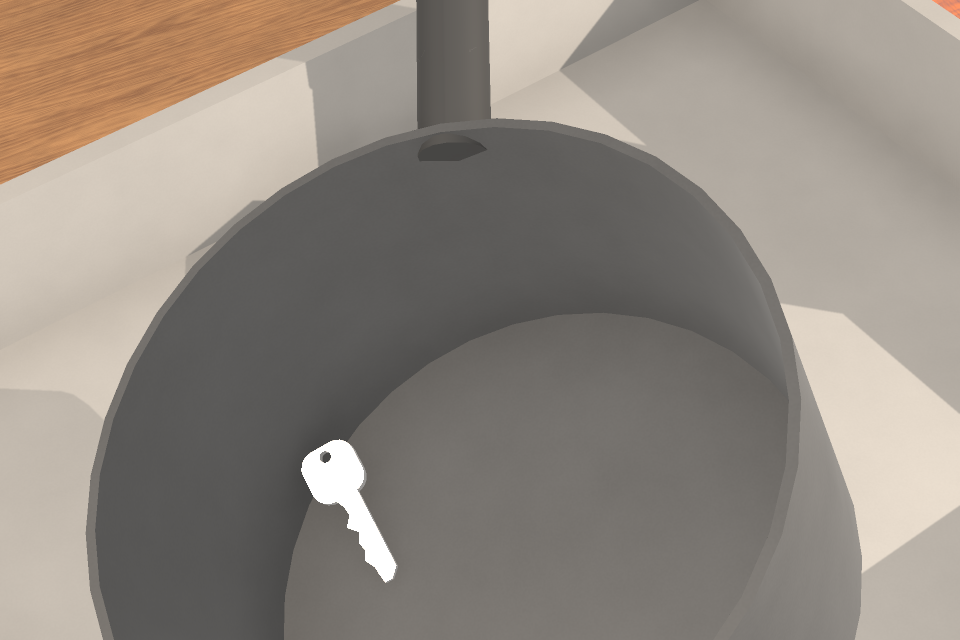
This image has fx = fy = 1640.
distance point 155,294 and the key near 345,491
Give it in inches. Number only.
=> 7.2
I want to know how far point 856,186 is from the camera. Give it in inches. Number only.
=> 28.2
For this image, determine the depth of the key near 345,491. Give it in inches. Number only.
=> 21.5
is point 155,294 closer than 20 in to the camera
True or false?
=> False
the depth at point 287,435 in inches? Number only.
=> 21.4
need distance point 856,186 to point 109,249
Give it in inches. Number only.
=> 12.7
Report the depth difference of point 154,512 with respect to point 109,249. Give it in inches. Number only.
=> -7.5
